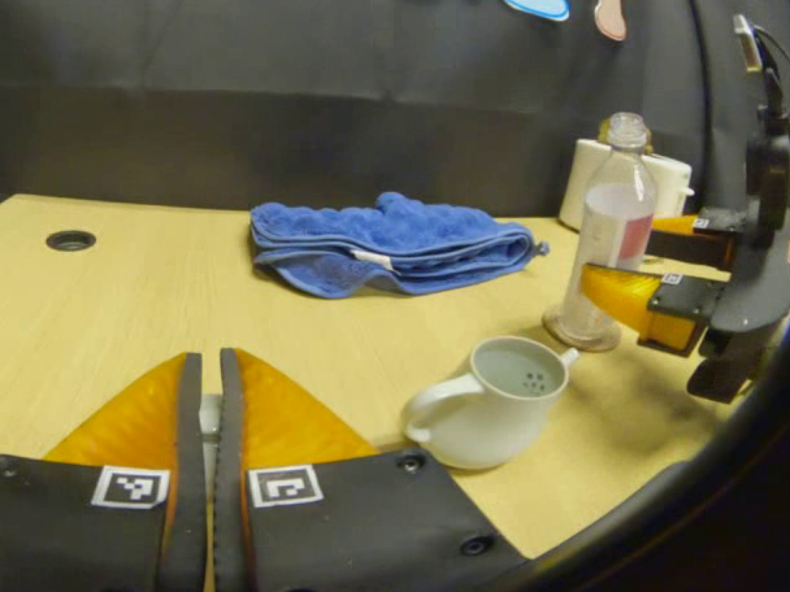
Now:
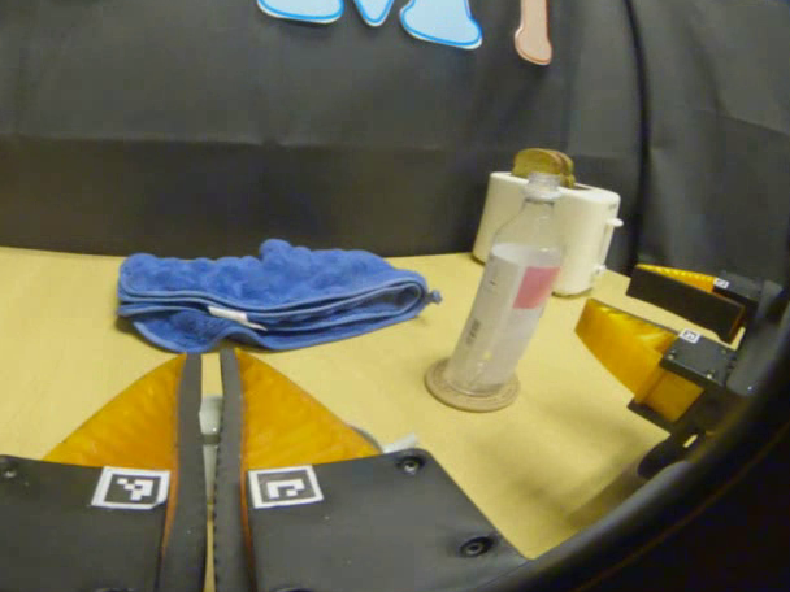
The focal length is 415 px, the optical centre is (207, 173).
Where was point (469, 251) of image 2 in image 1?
[556, 215]
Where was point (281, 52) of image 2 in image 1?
[394, 14]
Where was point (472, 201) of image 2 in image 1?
[561, 166]
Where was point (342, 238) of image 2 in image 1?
[448, 195]
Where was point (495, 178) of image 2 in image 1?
[582, 144]
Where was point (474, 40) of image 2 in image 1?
[563, 13]
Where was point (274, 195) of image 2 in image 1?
[390, 152]
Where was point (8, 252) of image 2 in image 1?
[122, 207]
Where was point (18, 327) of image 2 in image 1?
[156, 277]
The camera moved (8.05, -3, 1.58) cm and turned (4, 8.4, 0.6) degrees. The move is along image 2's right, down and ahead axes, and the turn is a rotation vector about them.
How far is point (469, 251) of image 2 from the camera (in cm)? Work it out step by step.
Same point in image 1: (556, 215)
Lens distortion: too large to triangulate
Depth by eye: about 61.2 cm
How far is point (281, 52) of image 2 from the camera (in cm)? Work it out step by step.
Same point in image 1: (394, 14)
Lens distortion: too large to triangulate
Depth by eye: about 51.5 cm
